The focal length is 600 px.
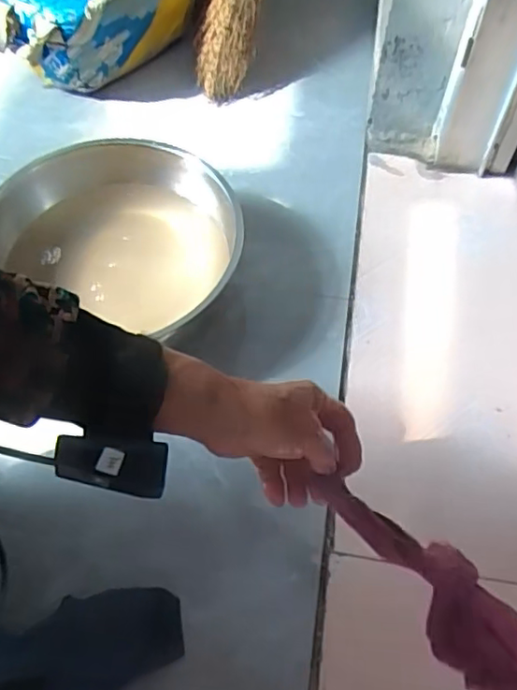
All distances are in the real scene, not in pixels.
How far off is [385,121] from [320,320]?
36.9cm

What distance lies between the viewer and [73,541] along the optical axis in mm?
641

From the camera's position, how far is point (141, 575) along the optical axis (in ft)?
2.068

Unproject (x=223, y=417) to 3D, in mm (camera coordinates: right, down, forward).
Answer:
(-24, 49, 407)

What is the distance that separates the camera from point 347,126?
38.53 inches

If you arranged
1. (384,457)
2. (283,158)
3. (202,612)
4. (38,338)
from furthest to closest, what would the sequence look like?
1. (283,158)
2. (384,457)
3. (202,612)
4. (38,338)

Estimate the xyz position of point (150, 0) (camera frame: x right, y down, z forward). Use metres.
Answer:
(-0.170, -0.544, 0.936)

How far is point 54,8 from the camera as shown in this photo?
881 mm

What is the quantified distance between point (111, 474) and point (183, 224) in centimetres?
51.7

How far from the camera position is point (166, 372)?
39.1cm

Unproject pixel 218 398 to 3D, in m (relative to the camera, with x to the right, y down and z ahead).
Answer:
(-0.027, 0.036, 0.403)

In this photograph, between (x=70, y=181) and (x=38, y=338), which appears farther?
(x=70, y=181)

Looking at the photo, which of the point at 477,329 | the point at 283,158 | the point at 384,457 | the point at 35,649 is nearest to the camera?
the point at 35,649

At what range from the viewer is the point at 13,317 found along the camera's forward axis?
1.120 ft

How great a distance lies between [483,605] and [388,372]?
1.144 ft

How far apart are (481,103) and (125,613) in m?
0.780

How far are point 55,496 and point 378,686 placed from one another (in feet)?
1.259

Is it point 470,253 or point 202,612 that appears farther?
point 470,253

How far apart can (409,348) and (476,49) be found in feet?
1.282

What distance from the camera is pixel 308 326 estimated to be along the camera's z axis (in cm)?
79.0

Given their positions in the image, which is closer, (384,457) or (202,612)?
(202,612)

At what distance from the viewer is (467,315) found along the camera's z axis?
801mm

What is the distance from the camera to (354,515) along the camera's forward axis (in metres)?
0.461
